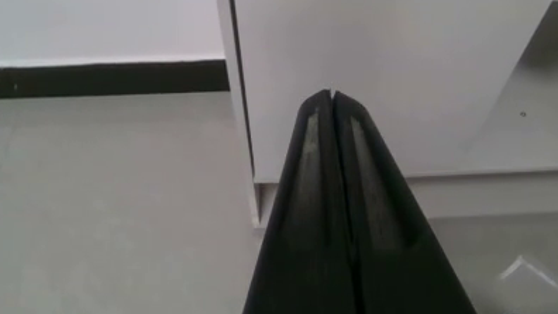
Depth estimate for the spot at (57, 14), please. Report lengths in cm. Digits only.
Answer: 56.2
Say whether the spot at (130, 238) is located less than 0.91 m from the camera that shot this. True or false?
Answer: true
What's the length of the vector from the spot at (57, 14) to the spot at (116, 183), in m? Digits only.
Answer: 0.224
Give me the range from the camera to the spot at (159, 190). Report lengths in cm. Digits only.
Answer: 60.4
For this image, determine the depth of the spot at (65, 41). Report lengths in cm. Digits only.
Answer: 59.7
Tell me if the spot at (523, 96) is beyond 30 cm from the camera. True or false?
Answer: true
